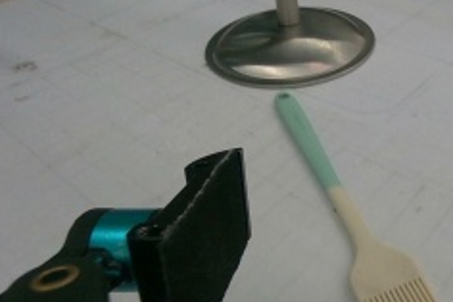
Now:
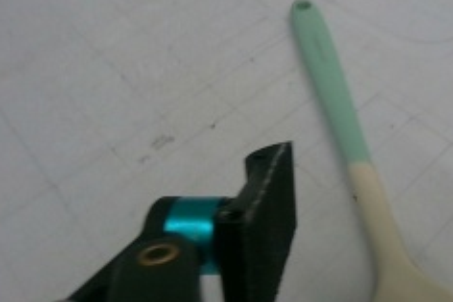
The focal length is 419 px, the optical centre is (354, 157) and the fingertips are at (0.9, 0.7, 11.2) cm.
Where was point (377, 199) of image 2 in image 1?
[348, 208]
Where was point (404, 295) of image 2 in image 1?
[374, 258]
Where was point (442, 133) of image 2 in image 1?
[387, 167]
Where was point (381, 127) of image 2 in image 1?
[346, 167]
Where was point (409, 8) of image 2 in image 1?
[358, 92]
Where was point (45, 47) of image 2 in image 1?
[94, 138]
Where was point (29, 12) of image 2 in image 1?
[77, 116]
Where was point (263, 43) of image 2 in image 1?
[258, 122]
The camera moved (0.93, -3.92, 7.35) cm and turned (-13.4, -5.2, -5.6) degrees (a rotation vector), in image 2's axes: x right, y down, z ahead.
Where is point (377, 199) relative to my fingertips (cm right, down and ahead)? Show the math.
In image 1: (348, 208)
Lens distortion: small
With the camera's turn undone = (348, 208) rotated by (13.4, 5.2, 5.6) degrees = (386, 111)
Parallax in y = 111 - 199 = -88 px
Pixels from centre = 111 - 157 = -46 px
Depth = (focal length × move down - pixels from centre × move ahead) / parallax = (419 × (-3.92) - (-46) × 7.35) / (-88) = (-1642.48 - (-338.1)) / (-88) = -1304.38 / (-88) = 14.8 cm
Right of the camera = (x - centre x) × depth / focal length = (377 - 354) × 14.8 / 419 = 0.8 cm
Down from the camera = (y - centre y) × depth / focal length = (199 - 157) × 14.8 / 419 = 1.5 cm
Offset = (right, down, depth) - fingertips = (0.8, 1.5, 14.8) - (0.9, 0.7, 11.2) = (-0.1, 0.8, 3.6) cm
If I closed now, would that point be between the fingertips? no
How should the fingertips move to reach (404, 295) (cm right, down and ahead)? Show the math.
In image 1: (374, 258)
Lens distortion: small
With the camera's turn undone = (374, 258) rotated by (13.4, 5.2, 5.6) degrees = (406, 162)
Parallax in y = 162 - 295 = -133 px
Pixels from centre = 162 - 157 = 5 px
Depth = (focal length × move down - pixels from centre × move ahead) / parallax = (419 × (-3.92) - 5 × 7.35) / (-133) = (-1642.48 - 36.75) / (-133) = -1679.23 / (-133) = 12.6 cm
Right of the camera = (x - centre x) × depth / focal length = (404 - 354) × 12.6 / 419 = 1.5 cm
Down from the camera = (y - centre y) × depth / focal length = (295 - 157) × 12.6 / 419 = 4.1 cm
Offset = (right, down, depth) - fingertips = (1.5, 4.1, 12.6) - (0.9, 0.7, 11.2) = (0.6, 3.4, 1.4) cm
If I closed now, would that point be between the fingertips? no
